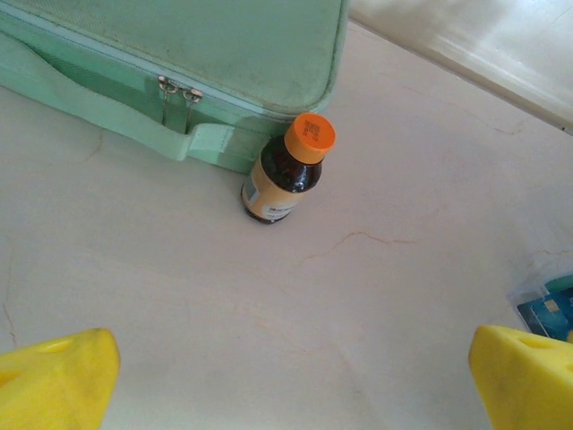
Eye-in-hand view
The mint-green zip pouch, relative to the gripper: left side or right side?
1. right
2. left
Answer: 2
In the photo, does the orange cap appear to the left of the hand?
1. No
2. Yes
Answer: 1
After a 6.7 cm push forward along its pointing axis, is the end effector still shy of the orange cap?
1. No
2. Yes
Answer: 2
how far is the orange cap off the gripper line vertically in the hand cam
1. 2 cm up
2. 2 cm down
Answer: 1
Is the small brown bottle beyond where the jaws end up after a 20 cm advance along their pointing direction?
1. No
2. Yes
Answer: 1
